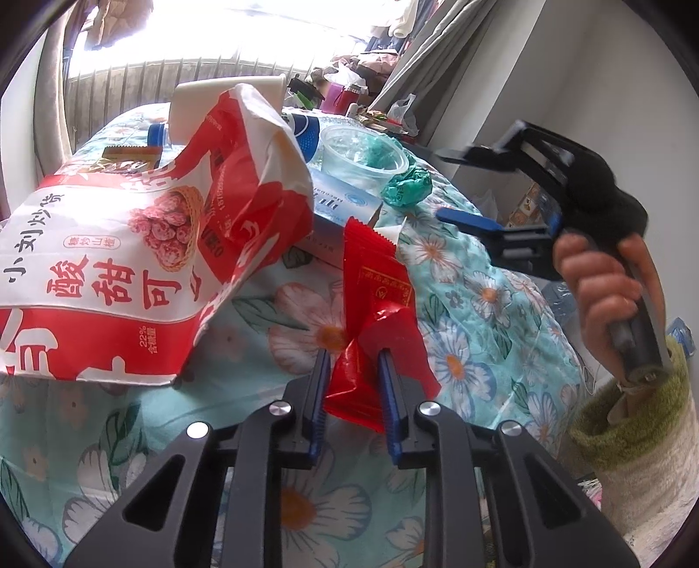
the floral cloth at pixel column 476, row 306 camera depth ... 20.1 centimetres.
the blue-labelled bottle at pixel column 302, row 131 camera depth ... 22.6 centimetres.
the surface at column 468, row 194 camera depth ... 141.4 centimetres.
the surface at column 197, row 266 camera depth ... 10.9 centimetres.
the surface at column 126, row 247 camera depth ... 10.1 centimetres.
